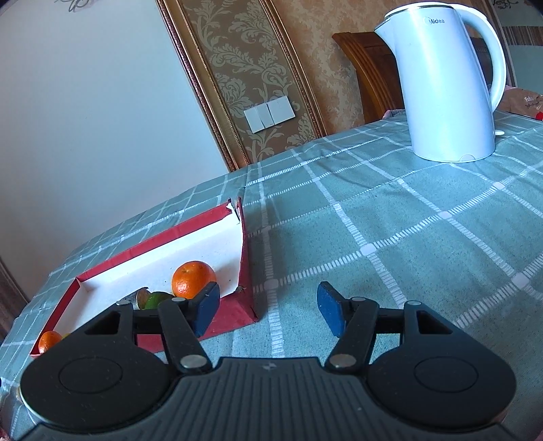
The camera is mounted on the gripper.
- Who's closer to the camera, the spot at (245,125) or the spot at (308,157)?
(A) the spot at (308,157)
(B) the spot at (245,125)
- (A)
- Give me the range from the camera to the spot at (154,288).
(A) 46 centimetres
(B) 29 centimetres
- (B)
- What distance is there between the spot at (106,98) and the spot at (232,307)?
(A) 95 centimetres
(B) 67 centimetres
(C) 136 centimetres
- (A)
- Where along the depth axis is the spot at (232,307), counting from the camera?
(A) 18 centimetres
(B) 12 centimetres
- (A)
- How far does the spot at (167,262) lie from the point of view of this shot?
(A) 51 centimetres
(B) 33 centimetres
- (B)
